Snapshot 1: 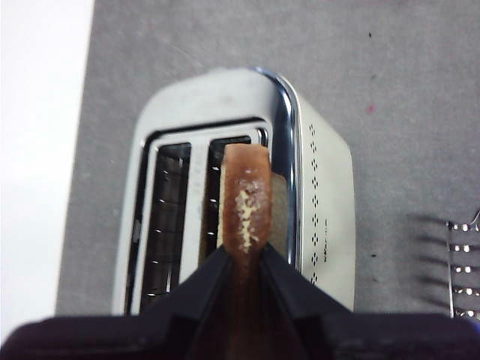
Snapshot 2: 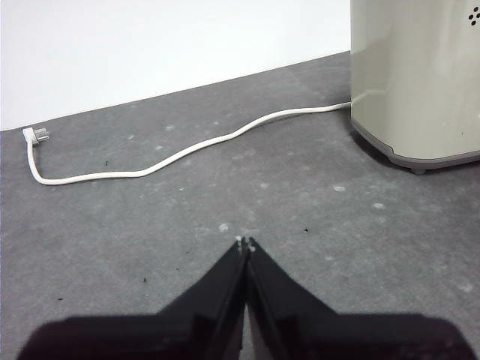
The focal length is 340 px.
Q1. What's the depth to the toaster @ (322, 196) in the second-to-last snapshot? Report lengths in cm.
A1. roughly 25.9cm

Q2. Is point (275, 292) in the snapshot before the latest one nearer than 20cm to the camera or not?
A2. yes

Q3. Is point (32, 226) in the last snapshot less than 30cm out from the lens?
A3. no

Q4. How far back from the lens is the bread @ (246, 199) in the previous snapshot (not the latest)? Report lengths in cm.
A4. roughly 11.4cm

